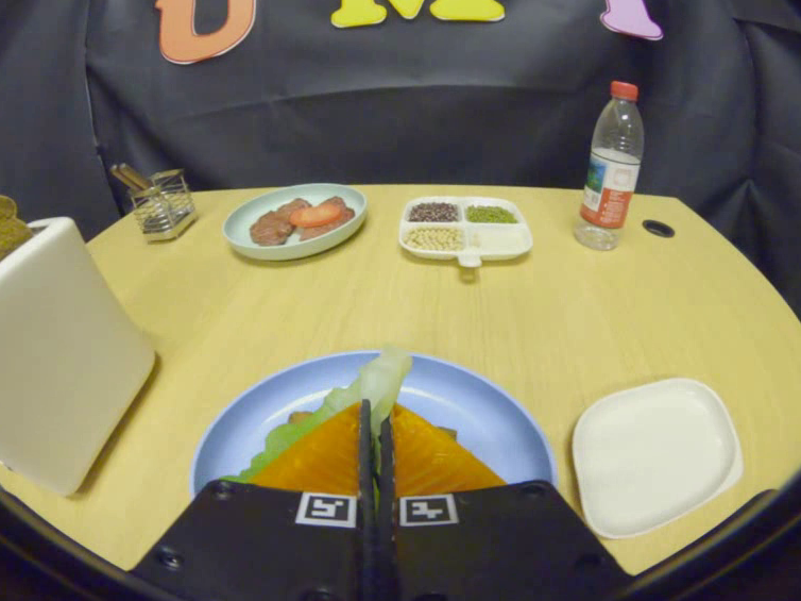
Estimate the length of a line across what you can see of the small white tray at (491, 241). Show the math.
Physical span ≈ 16.7 cm
Opposite edges: (398, 230), (530, 233)
Span in the image = √((530 - 398)² + (233 - 230)²) = 132 px
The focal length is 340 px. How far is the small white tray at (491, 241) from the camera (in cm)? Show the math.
Depth = focal length · physical span / span in the image = 340 · 16.7 / 132 = 43.0 cm
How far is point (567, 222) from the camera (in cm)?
45.6
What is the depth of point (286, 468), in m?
0.08
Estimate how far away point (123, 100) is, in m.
0.60
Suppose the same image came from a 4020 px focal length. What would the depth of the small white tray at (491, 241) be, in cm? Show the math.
Depth = focal length · physical span / span in the image = 4020 · 16.7 / 132 = 508.6 cm
